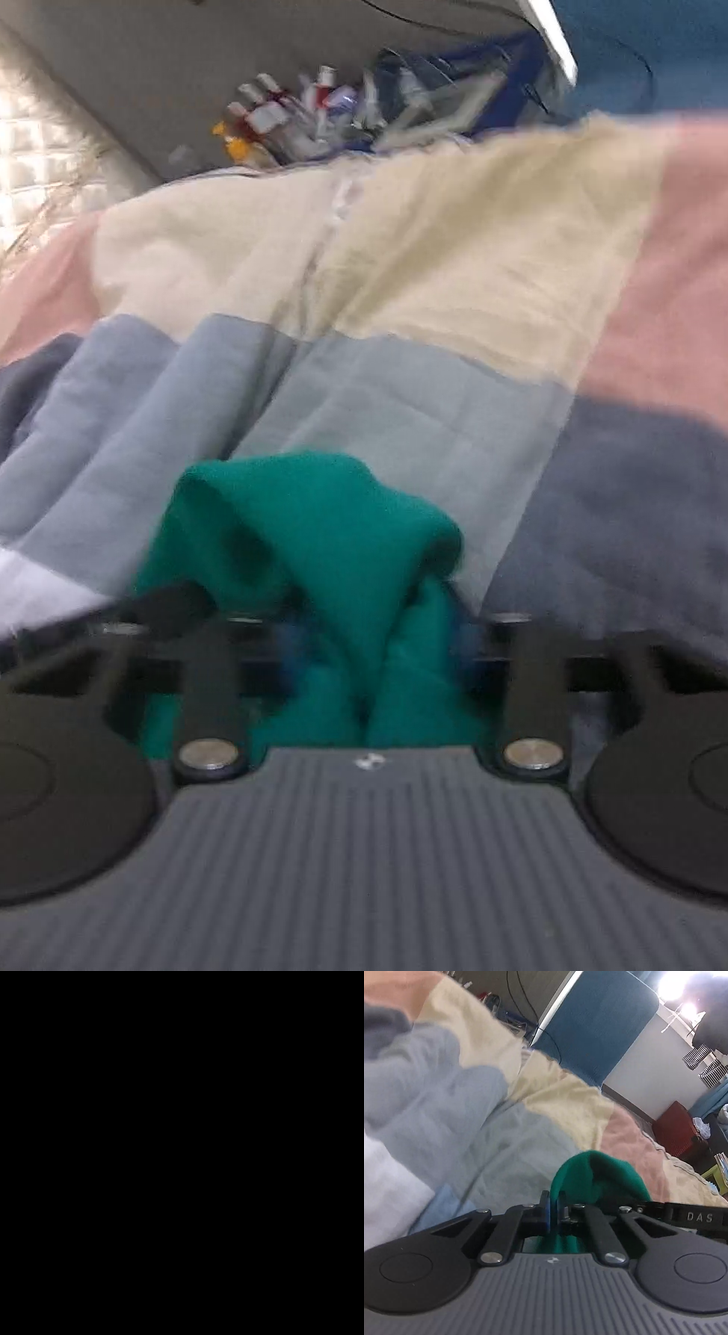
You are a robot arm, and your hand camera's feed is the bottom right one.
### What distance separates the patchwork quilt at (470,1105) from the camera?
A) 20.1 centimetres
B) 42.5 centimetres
A

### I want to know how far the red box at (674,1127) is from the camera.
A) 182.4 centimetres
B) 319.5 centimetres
A

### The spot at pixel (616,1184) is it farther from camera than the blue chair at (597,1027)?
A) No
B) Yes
A

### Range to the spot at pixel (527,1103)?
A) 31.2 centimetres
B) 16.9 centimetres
A

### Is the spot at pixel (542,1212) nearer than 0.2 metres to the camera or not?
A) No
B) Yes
B

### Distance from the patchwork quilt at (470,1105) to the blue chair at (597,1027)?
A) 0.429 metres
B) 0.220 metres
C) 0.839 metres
C

